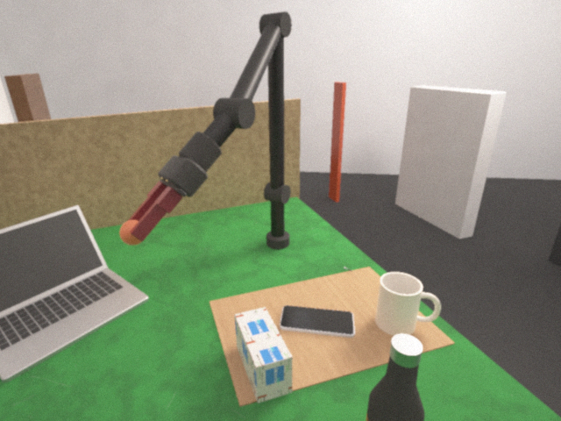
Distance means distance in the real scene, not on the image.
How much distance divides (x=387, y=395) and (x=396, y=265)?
2.021m

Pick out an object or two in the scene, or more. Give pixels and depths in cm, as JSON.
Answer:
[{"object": "box", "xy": [264, 354], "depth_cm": 55.4}, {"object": "mug", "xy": [401, 306], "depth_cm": 67.7}, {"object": "laptop", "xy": [36, 288], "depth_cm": 78.2}, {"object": "phone", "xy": [317, 321], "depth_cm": 72.9}]

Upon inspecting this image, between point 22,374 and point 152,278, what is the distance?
338 millimetres

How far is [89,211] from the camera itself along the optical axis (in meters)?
1.119

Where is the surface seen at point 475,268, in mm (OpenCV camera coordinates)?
(1196, 359, 2281)

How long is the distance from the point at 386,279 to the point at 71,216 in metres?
0.788

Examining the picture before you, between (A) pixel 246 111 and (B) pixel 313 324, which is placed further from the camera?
(B) pixel 313 324

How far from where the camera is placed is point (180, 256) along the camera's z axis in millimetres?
981

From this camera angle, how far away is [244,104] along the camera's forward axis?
1.972 feet

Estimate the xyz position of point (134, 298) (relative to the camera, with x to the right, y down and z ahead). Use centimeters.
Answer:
(-34.0, 20.5, 78.7)

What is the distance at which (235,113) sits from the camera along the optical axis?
59.5cm

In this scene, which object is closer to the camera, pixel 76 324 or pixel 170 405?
pixel 170 405

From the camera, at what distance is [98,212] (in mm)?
1131

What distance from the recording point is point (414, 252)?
246.5 cm

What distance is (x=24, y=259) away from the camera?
0.780 m

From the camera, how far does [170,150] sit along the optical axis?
1145mm

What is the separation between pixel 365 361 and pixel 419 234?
2.229m

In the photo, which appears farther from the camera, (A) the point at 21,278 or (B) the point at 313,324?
(A) the point at 21,278
